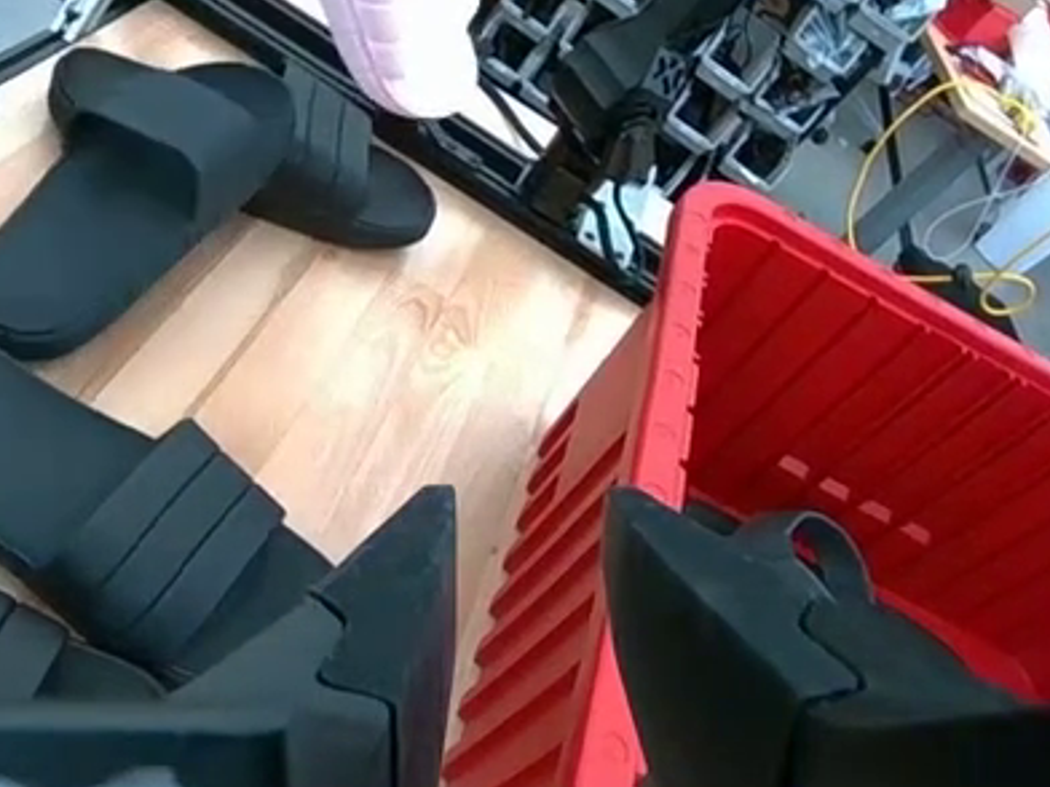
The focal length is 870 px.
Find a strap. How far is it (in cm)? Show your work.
Location: (145, 571)
Opposite edges: (94, 628), (239, 467)
Size in pixels = sqrt((239 - 94)**2 + (628 - 467)**2) = 217 px
Physical size ~ 9.2 cm
Distance from the camera = focal length * physical size / size in pixels = 870 * 9.2 / 217 = 36.9 cm
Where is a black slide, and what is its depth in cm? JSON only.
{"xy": [175, 135], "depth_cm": 46.2}
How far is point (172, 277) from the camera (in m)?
0.53
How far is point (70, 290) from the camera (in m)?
0.44
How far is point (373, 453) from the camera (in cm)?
51.8
